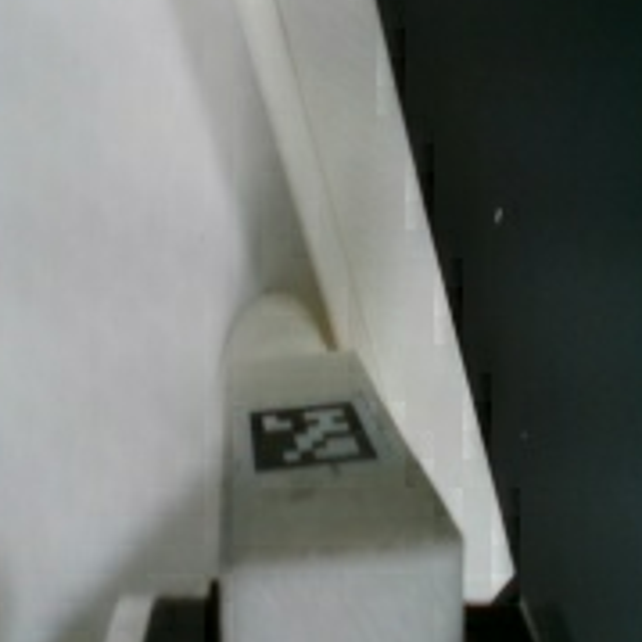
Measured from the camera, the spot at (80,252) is 15.2 cm away.
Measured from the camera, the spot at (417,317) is 14.6 cm away.
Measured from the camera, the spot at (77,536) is 16.3 cm away.
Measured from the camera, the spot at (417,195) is 14.0 cm away.
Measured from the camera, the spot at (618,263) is 18.9 cm away.
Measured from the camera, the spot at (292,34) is 12.9 cm away.
